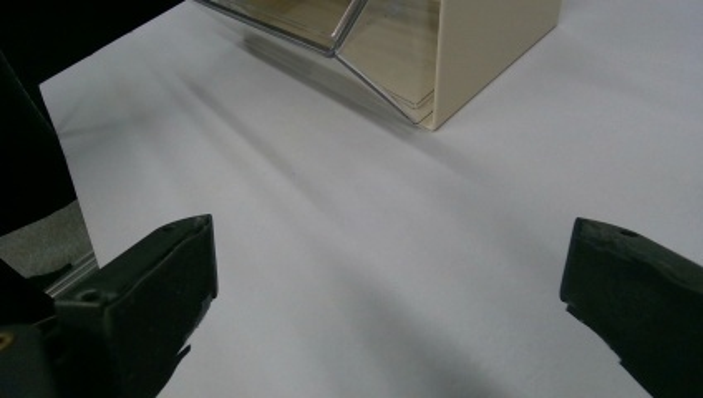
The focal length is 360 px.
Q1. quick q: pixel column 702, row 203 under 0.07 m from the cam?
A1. no

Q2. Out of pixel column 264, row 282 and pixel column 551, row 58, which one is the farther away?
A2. pixel column 551, row 58

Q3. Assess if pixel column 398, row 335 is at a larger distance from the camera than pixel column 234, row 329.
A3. no

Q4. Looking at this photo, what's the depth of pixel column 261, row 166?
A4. 0.247 m

